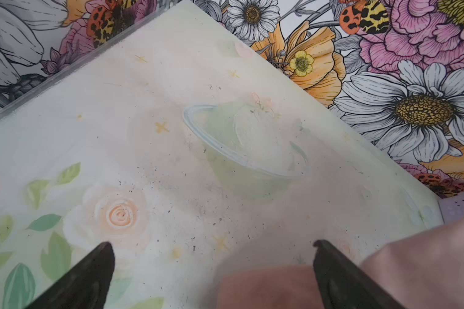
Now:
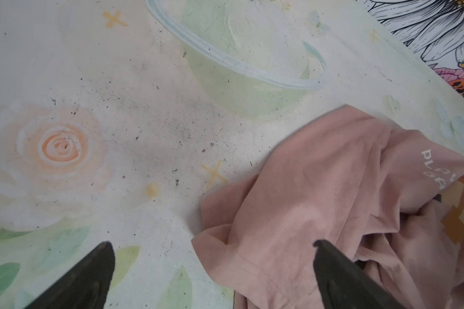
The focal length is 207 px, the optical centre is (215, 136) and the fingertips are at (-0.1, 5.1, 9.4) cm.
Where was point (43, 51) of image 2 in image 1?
[117, 148]
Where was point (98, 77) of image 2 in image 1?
[148, 166]
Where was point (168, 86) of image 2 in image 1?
[192, 173]
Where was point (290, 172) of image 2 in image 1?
[279, 246]
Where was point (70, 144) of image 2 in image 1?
[126, 213]
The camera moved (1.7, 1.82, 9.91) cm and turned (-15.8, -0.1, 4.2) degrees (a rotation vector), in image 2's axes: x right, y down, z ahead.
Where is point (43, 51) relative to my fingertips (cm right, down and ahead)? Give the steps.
In image 1: (117, 148)
Lens distortion: small
Without the rotation = (117, 148) rotated by (15.8, 0.1, -4.2) degrees = (115, 98)
Parallax in x = 115 - 43 = 72 px
Pixels from centre = 115 - 215 = -100 px
Depth = (focal length * move right - pixels from centre * move ahead) / parallax = (207 * 1.7 - (-100) * 9.91) / 72 = (351.9 - (-991)) / 72 = 1342.9 / 72 = 18.7 cm
Right of the camera ≈ -15.6 cm
Down from the camera ≈ -7.2 cm
From the fingertips = (right, down, depth) - fingertips = (-15.6, -7.2, 18.7) - (-0.1, 5.1, 9.4) = (-15.5, -12.3, 9.3) cm
Between the fingers? no
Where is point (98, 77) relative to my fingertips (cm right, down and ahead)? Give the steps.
In image 1: (148, 166)
Lens distortion: small
Without the rotation = (148, 166) rotated by (15.8, 0.1, -4.2) degrees = (149, 113)
Parallax in x = 149 - 98 = 51 px
Pixels from centre = 149 - 215 = -66 px
Depth = (focal length * move right - pixels from centre * move ahead) / parallax = (207 * 1.7 - (-66) * 9.91) / 51 = (351.9 - (-654.06)) / 51 = 1005.96 / 51 = 19.7 cm
Right of the camera ≈ -11.1 cm
Down from the camera ≈ -5.3 cm
From the fingertips = (right, down, depth) - fingertips = (-11.1, -5.3, 19.7) - (-0.1, 5.1, 9.4) = (-11.0, -10.4, 10.3) cm
Between the fingers? no
